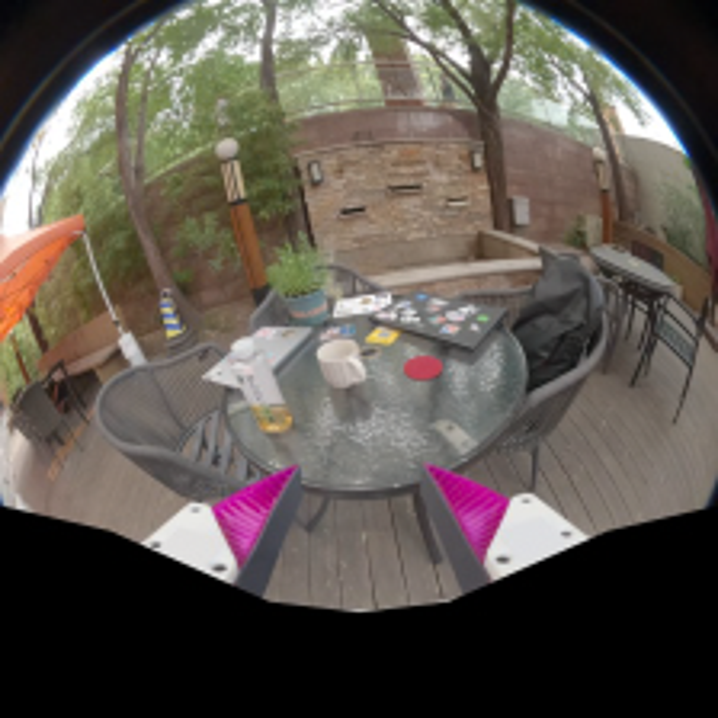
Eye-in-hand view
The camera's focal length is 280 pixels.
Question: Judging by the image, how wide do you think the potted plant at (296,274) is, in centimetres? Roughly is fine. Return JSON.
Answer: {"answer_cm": 16}

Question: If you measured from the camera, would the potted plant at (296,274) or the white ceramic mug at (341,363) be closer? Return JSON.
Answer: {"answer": "white ceramic mug"}

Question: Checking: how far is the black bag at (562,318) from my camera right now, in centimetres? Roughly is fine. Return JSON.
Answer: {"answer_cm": 64}

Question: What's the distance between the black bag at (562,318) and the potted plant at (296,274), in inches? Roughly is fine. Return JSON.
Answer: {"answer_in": 33}

